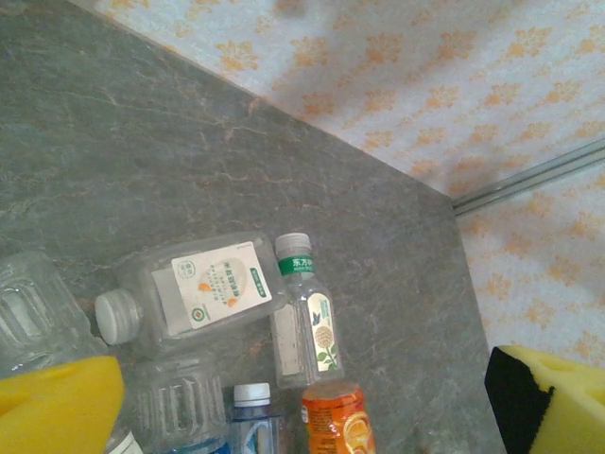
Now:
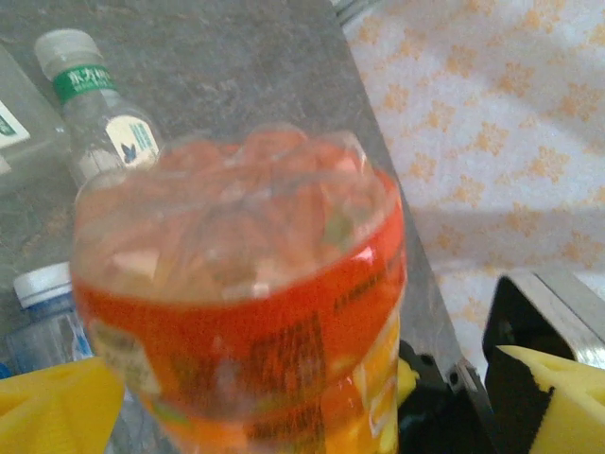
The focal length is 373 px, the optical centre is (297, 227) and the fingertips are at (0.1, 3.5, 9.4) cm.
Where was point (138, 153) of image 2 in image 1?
[320, 320]
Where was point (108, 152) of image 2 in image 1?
[304, 316]
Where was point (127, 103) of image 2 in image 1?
[320, 284]
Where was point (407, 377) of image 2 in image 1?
out of view
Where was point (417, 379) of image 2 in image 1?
out of view
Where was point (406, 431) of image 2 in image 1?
out of view
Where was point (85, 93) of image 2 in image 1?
[299, 272]
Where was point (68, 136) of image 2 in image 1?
[286, 301]
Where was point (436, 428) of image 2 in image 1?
out of view
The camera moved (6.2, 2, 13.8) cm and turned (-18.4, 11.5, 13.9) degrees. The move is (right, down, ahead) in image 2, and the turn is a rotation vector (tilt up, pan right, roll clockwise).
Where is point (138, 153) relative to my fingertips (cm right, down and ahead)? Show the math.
Same point in image 1: (320, 320)
Lens distortion: small
With the camera's turn undone = (320, 320) rotated by (18.4, -11.5, -13.9) degrees = (252, 200)
Disparity in x = 252 − 138 = 114 px
Pixels from centre = 252 − 297 = -45 px
Depth = (focal length × move right − pixels from centre × move ahead) ÷ disparity = (373 × 6.2 − (-45) × 13.8) ÷ 114 = (2312.6 − (-621)) ÷ 114 = 2933.6 ÷ 114 = 25.7 cm
Right of the camera ≈ -11.1 cm
Down from the camera ≈ -5.2 cm
Offset = (right, down, depth) − fingertips = (-11.1, -5.2, 25.7) − (0.1, 3.5, 9.4) = (-11.2, -8.7, 16.3) cm
Is that point where the fingertips would close? no
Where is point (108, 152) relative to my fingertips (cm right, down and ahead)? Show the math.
Same point in image 1: (304, 316)
Lens distortion: small
With the camera's turn undone = (304, 316) rotated by (18.4, -11.5, -13.9) degrees = (236, 201)
Disparity in x = 236 − 108 = 128 px
Pixels from centre = 236 − 297 = -61 px
Depth = (focal length × move right − pixels from centre × move ahead) ÷ disparity = (373 × 6.2 − (-61) × 13.8) ÷ 128 = (2312.6 − (-841.8)) ÷ 128 = 3154.4 ÷ 128 = 24.6 cm
Right of the camera = (x − centre x) × depth ÷ focal length = (108 − 297) × 24.6 ÷ 373 = -12.5 cm
Down from the camera = (y − centre y) × depth ÷ focal length = (152 − 227) × 24.6 ÷ 373 = -4.9 cm
Offset = (right, down, depth) − fingertips = (-12.5, -4.9, 24.6) − (0.1, 3.5, 9.4) = (-12.6, -8.4, 15.2) cm
Is that point where the fingertips would close? no
